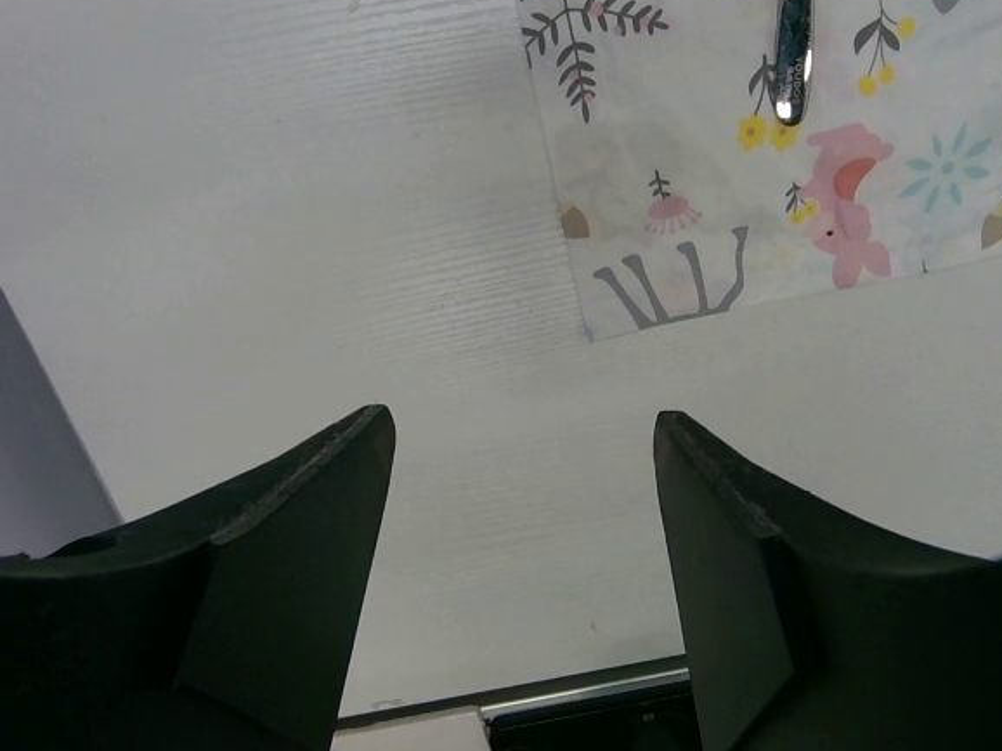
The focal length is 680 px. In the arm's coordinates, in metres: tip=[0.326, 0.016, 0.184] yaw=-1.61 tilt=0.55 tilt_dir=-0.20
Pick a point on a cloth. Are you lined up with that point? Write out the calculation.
Cloth: pixel (949, 144)
Spot straight below the gripper: (501, 258)
Error right in the image: about 0.198 m
Error up in the image: about 0.050 m
Image right, in the arm's axes = (cos(yaw), sin(yaw)) = (cos(-1.61), sin(-1.61)) = (-0.039, -0.999)
Image up, in the arm's axes = (-sin(yaw), cos(yaw)) = (0.999, -0.039)
Move = error right * image right + error up * image up = 0.198 * (-0.039, -0.999) + 0.050 * (0.999, -0.039) = (0.042, -0.200) m
New position = tip + move = (0.326, 0.016) + (0.042, -0.200) = (0.368, -0.184) m
Distance to move = sqrt(0.042^2 + (-0.200)^2) = 0.204 m
Lined up (within 0.02 m)? 0.204 >= 0.02, so no
